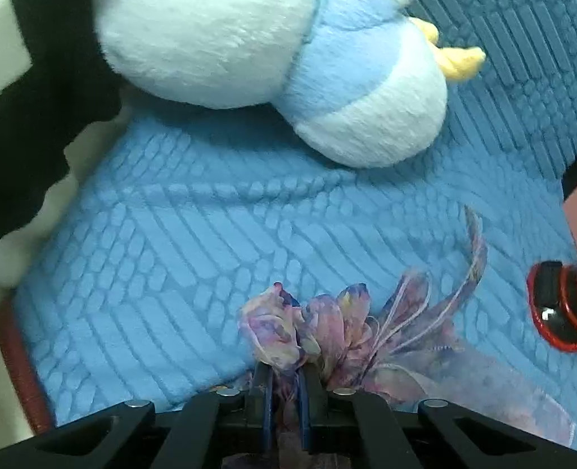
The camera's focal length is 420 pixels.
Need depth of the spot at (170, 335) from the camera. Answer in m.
Its depth is about 0.190 metres.
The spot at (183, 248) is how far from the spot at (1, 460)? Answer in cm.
I'd say 17.0 centimetres.
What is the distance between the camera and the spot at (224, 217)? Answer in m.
0.239 metres or so.
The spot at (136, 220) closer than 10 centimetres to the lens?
no
